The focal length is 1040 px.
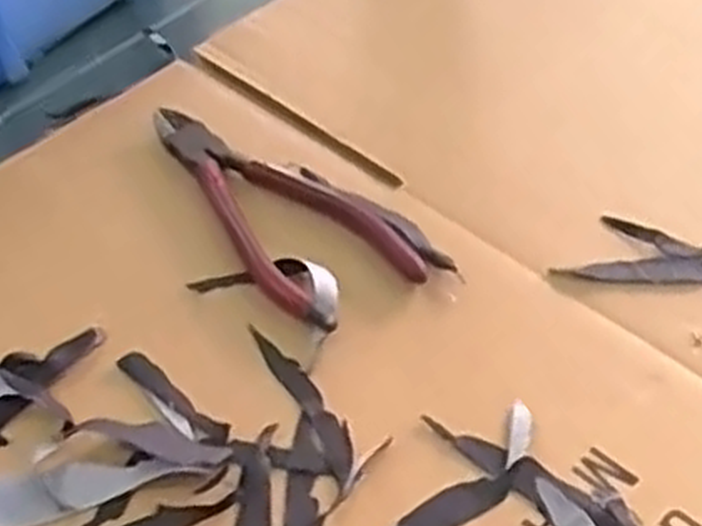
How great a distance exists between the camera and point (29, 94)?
56.2 centimetres

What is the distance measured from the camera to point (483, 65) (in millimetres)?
515

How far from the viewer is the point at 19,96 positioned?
56.0cm

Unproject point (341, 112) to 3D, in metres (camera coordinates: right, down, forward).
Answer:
(-0.004, -0.071, 0.492)

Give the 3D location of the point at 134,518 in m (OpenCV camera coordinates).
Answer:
(-0.074, 0.088, 0.366)

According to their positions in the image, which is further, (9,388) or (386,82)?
(386,82)

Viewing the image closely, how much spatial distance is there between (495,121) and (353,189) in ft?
0.255

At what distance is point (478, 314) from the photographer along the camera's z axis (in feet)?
1.327

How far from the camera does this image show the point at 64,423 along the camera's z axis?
387 mm

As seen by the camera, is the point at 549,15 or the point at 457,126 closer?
the point at 457,126

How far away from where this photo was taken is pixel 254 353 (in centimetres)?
40.6

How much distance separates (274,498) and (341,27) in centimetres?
27.0

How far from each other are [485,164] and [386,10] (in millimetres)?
128

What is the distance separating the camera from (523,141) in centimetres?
47.5

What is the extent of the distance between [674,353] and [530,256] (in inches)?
2.81

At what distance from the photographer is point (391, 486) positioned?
362mm

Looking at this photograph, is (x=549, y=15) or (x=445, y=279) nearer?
(x=445, y=279)

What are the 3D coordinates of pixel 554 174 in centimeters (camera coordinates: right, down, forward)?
(9.0, -3.9, 45.8)

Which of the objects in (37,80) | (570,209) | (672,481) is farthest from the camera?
(37,80)

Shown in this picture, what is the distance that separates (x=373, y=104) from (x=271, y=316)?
13.0 cm

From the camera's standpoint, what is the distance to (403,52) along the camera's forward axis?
0.523 m

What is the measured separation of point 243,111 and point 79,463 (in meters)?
0.196

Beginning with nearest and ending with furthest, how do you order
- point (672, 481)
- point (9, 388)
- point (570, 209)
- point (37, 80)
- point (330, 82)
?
point (672, 481)
point (9, 388)
point (570, 209)
point (330, 82)
point (37, 80)
